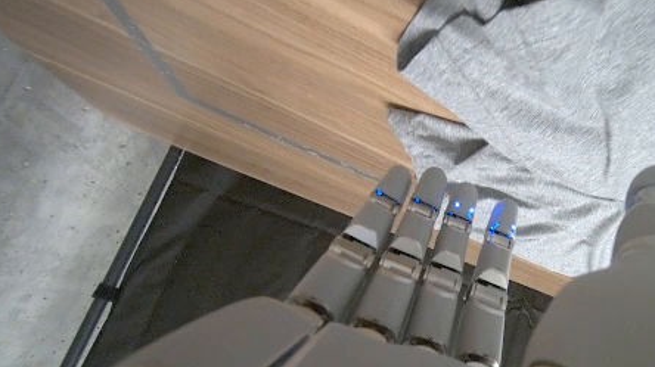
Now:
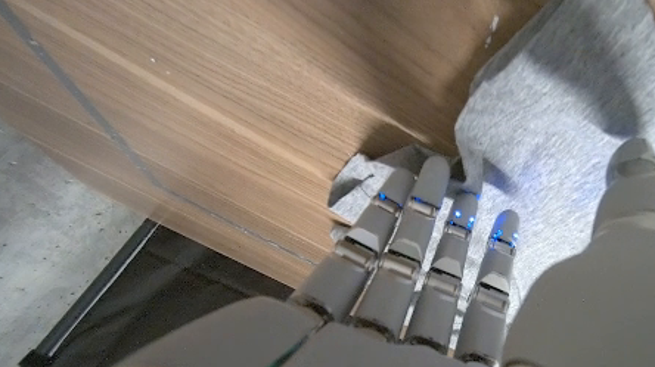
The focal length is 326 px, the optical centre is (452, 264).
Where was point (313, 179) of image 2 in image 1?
[372, 45]
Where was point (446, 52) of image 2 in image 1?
out of view
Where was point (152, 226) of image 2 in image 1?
[178, 153]
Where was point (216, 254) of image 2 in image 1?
[247, 178]
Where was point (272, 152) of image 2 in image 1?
[325, 12]
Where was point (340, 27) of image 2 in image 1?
out of view
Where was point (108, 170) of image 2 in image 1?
[126, 85]
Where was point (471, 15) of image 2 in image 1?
out of view
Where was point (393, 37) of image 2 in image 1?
out of view
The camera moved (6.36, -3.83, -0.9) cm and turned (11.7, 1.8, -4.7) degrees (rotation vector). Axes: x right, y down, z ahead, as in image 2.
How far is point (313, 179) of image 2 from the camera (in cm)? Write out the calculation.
Match in image 1: (372, 45)
Lens distortion: small, but non-square pixels can throw off triangulation
Depth by eye ≈ 29.0 cm
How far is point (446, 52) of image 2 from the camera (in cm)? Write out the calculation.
Match in image 1: out of view, so can't triangulate
Depth by eye ≈ 15.1 cm
